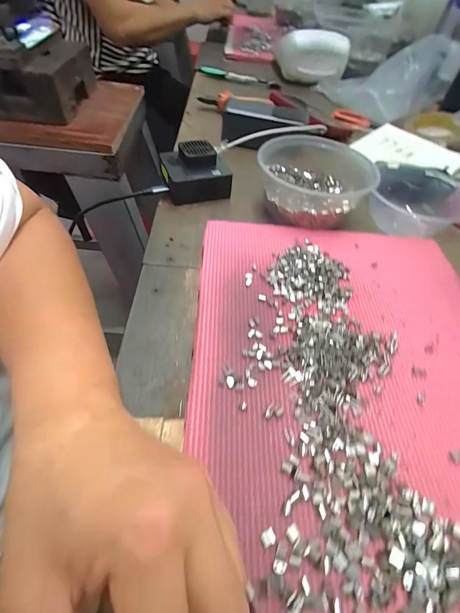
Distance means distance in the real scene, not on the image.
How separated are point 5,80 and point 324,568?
773 mm

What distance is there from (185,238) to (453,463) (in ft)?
1.00

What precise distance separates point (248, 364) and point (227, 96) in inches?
21.21

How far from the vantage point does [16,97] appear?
551 millimetres

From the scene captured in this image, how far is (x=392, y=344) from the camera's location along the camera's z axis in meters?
0.27

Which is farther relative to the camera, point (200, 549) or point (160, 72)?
point (160, 72)

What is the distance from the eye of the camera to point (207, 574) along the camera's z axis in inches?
4.26

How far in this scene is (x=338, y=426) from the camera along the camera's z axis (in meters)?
0.22

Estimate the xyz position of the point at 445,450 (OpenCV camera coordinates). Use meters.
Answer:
(0.150, 0.100, 0.219)

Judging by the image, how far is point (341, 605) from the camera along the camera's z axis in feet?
0.54

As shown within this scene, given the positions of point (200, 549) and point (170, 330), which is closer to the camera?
point (200, 549)

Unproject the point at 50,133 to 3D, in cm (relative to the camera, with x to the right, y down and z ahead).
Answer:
(-31.5, -30.4, 55.3)

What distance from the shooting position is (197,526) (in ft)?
0.37

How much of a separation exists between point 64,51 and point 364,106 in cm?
59.3

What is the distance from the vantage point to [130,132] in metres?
0.76

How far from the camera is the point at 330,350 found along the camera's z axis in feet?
0.82

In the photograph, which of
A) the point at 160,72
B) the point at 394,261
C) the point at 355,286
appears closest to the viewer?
the point at 355,286

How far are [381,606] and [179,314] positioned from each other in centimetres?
23.1

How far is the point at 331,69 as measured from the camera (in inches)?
28.32

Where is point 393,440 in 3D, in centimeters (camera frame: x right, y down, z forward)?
(11.5, 9.3, 22.0)

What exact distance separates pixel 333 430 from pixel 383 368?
72mm

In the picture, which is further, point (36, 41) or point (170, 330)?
point (36, 41)

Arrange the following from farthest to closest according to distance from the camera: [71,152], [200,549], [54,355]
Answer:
[71,152] > [54,355] > [200,549]
